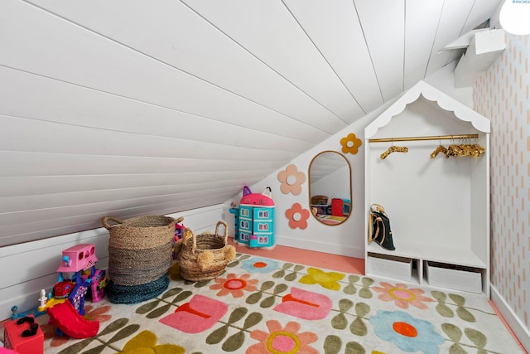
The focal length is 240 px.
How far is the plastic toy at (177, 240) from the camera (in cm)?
243.6
